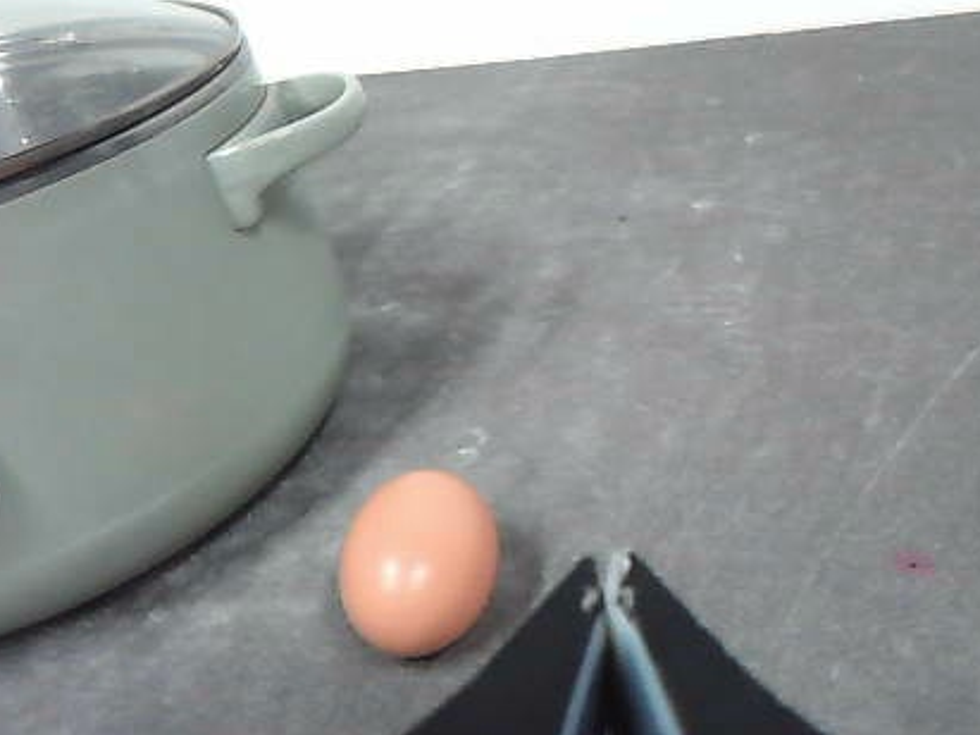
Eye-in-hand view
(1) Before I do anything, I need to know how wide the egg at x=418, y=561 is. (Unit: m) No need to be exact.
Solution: Somewhere near 0.04 m.
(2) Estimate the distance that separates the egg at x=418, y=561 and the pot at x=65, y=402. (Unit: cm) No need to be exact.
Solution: 11 cm or so.
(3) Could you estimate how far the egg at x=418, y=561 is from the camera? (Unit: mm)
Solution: Estimated at 282 mm.
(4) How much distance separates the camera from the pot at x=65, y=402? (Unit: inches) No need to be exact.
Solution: Depth: 11 in.
